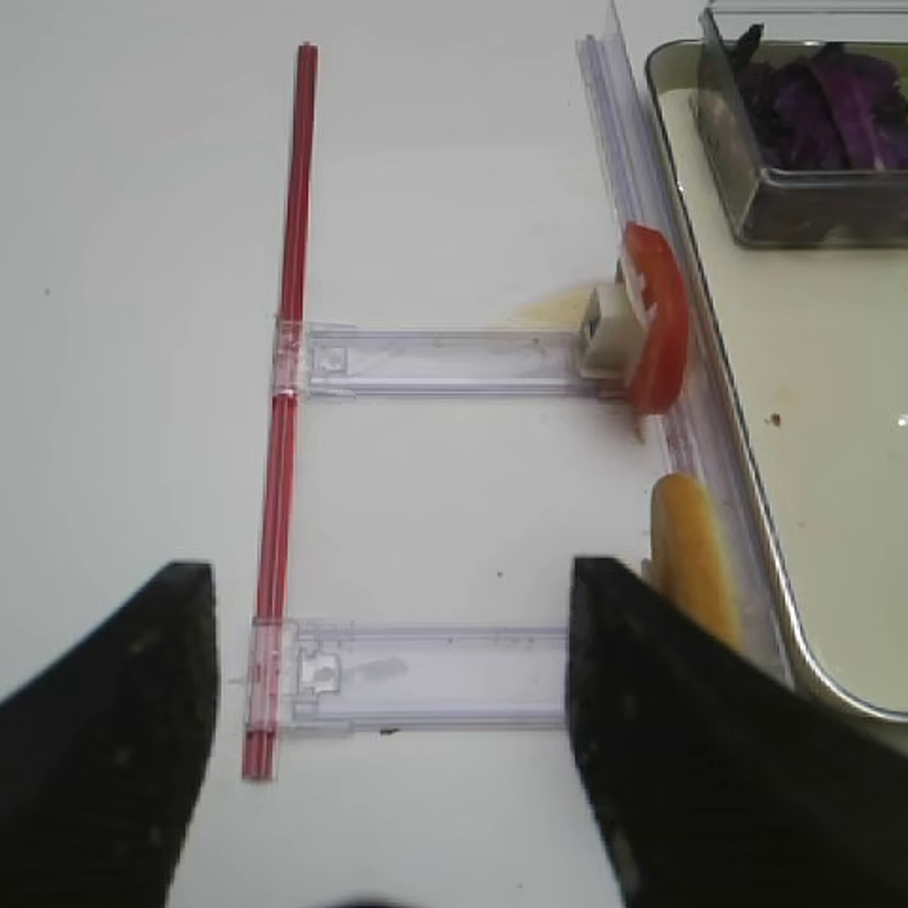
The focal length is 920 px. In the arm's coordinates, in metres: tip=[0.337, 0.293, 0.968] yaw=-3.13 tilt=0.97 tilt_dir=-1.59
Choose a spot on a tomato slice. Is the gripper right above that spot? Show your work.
Tomato slice: pixel (655, 313)
Spot straight below the gripper: (358, 871)
Gap right in the picture: about 0.107 m
Gap up in the picture: about 0.179 m
Picture right, in the arm's axes = (cos(yaw), sin(yaw)) = (cos(-3.13), sin(-3.13)) = (-1.000, -0.012)
Picture up, in the arm's axes = (-sin(yaw), cos(yaw)) = (0.012, -1.000)
Move = gap right * picture right + gap up * picture up = 0.107 * (-1.000, -0.012) + 0.179 * (0.012, -1.000) = (-0.105, -0.180) m
Goal = tip + move = (0.337, 0.293) + (-0.105, -0.180) = (0.232, 0.113) m
Length of the move = sqrt((-0.105)^2 + (-0.180)^2) = 0.208 m
Lined up (within 0.02 m)? 0.208 >= 0.02, so no
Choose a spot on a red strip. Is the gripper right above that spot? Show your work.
Red strip: pixel (280, 454)
Spot straight below the gripper: (358, 871)
Gap right in the picture: about -0.033 m
Gap up in the picture: about 0.150 m
Picture right, in the arm's axes = (cos(yaw), sin(yaw)) = (cos(-3.13), sin(-3.13)) = (-1.000, -0.012)
Picture up, in the arm's axes = (-sin(yaw), cos(yaw)) = (0.012, -1.000)
Move = gap right * picture right + gap up * picture up = -0.033 * (-1.000, -0.012) + 0.150 * (0.012, -1.000) = (0.035, -0.150) m
Goal = tip + move = (0.337, 0.293) + (0.035, -0.150) = (0.372, 0.143) m
Length of the move = sqrt(0.035^2 + (-0.150)^2) = 0.154 m
Lined up (within 0.02 m)? 0.154 >= 0.02, so no
